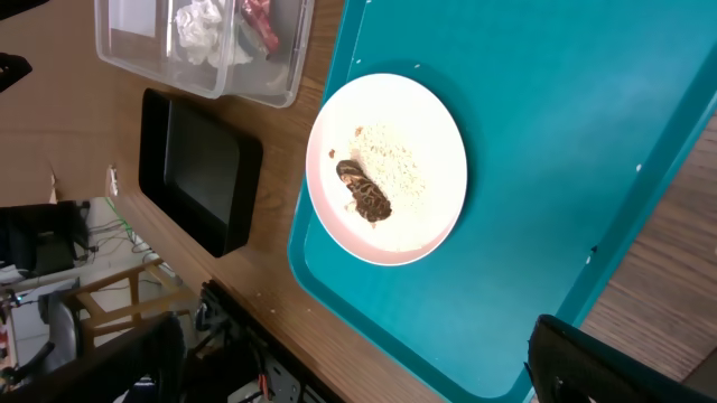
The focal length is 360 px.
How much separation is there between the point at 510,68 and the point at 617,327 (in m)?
0.215

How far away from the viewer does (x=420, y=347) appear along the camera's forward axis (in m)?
0.375

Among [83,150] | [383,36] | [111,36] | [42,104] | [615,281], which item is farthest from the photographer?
[83,150]

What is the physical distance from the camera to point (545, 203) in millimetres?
288

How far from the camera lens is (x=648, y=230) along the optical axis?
0.827ft

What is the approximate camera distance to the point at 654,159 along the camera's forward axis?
24.2cm

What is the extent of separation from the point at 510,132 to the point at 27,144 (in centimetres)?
84.0

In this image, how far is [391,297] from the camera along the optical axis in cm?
39.0

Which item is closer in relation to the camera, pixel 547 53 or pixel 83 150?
pixel 547 53

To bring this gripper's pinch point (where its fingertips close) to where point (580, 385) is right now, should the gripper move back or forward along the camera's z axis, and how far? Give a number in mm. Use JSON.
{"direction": "back", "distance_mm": 19}

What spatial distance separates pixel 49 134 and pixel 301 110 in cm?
59.1

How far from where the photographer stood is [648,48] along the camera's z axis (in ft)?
0.783

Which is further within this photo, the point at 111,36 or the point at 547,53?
the point at 111,36

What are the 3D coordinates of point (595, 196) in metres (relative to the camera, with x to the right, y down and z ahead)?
(0.178, -0.003, 0.267)

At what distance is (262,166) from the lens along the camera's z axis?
1.623ft

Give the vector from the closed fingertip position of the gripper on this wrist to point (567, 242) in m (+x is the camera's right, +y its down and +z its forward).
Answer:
(0.166, -0.002, 0.187)

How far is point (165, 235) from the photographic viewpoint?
699 mm

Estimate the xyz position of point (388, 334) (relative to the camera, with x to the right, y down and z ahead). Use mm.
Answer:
(36, 147, 398)

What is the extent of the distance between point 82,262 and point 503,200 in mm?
4480

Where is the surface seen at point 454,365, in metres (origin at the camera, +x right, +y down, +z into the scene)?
(0.097, 0.162, 0.355)

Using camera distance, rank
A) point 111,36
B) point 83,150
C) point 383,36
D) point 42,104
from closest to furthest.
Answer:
point 383,36 < point 111,36 < point 42,104 < point 83,150

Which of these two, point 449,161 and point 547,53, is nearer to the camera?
point 547,53

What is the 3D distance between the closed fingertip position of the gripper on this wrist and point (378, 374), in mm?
366

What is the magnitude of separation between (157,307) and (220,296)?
1.676 meters

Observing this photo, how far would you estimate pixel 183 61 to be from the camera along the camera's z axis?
573 millimetres

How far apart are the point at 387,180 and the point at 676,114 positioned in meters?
0.217

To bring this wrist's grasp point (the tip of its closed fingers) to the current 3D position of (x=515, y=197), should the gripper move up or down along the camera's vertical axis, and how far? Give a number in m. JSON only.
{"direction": "up", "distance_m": 0.037}
